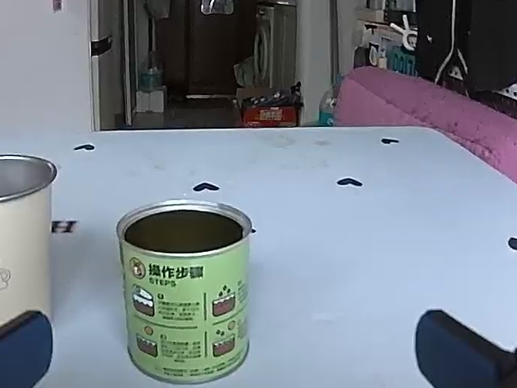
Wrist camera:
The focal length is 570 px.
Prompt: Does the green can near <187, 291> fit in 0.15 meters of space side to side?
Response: Yes

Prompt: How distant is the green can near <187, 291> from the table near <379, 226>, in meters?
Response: 0.285 meters

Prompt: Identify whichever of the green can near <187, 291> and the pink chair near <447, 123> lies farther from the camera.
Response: The pink chair

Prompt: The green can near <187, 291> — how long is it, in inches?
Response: 4.2 inches

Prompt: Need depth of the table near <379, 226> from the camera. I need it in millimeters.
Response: 521 millimeters

